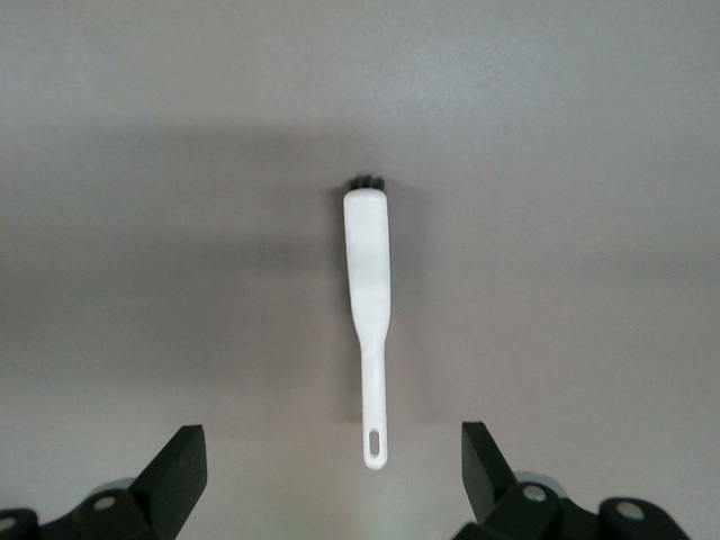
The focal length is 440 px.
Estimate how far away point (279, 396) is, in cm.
50.0
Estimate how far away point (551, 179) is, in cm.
41.5
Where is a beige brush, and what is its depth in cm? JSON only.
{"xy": [368, 282], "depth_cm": 40.3}
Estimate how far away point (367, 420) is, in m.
0.437
